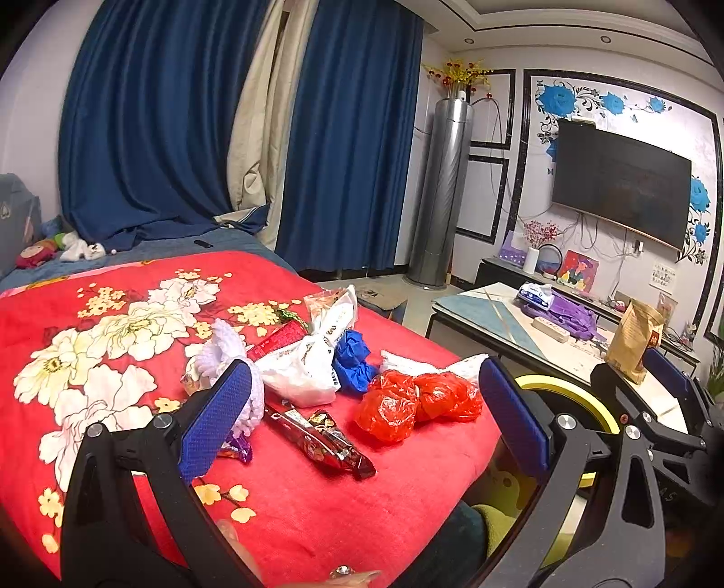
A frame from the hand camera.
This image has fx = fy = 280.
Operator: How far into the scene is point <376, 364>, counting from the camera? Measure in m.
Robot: 0.36
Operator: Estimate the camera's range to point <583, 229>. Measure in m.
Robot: 1.66
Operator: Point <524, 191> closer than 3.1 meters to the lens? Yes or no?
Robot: yes
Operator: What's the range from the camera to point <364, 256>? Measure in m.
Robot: 2.44
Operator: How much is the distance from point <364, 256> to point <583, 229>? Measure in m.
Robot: 1.90
